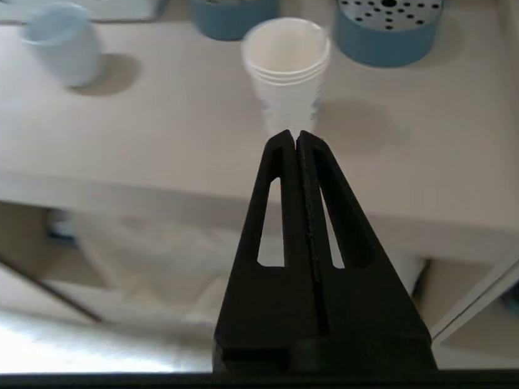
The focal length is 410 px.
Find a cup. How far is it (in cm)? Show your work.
Location: (60, 35)
Opposite edges: (45, 64), (91, 23)
Apparent size = sqrt((91 - 45)^2 + (64 - 23)^2) = 62 px
Real size: about 7.1 cm
Depth = focal length * real size / apparent size = 410 * 7.1 / 62 = 47.0 cm
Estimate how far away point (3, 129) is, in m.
0.469
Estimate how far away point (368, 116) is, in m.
0.427
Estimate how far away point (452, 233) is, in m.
0.372
